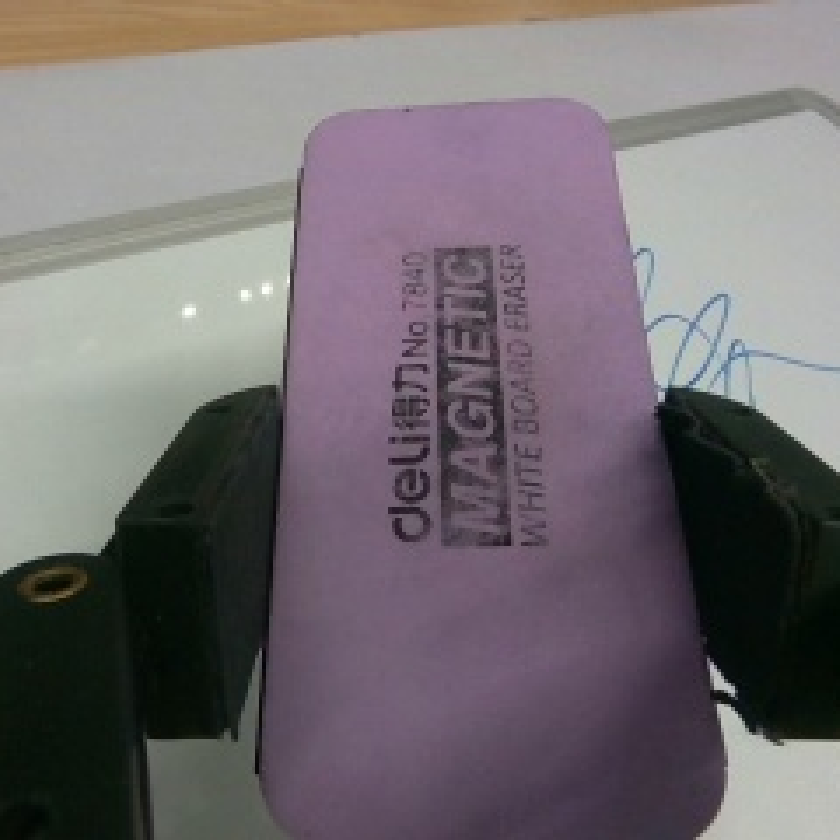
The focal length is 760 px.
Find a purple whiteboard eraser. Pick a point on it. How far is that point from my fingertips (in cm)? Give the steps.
Where the fingertips would meet: pixel (464, 471), depth: about 11.4 cm
Purple whiteboard eraser: pixel (488, 708), depth: about 8.1 cm
Forward = object depth - fingertip depth = 8.1 - 11.4 = -3.3 cm
Right of the fingertips: about 0.0 cm
Down from the fingertips: about 2.3 cm
Straight-line distance = sqrt(forward^2 + right^2 + down^2) = sqrt((-3.3)^2 + 0.0^2 + 2.3^2) = 4.0 cm
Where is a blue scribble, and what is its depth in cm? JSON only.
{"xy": [715, 358], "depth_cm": 25.4}
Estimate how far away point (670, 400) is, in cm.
9.9
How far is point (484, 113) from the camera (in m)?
0.13
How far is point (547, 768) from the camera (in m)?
0.08
